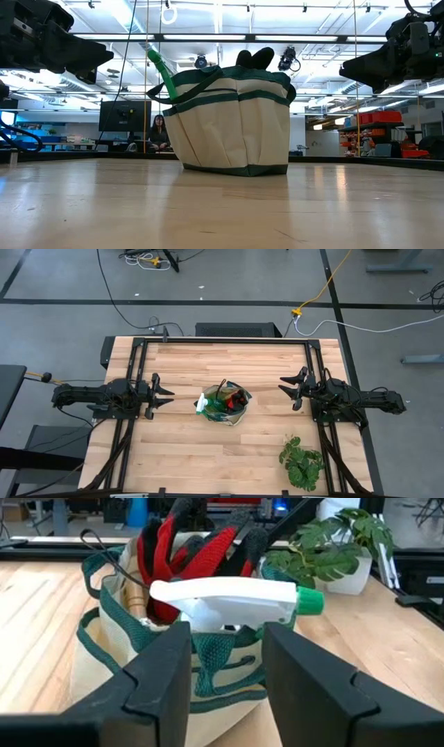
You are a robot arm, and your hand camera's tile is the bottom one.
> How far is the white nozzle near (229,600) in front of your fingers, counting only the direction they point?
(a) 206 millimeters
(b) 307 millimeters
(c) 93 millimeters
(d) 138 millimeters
c
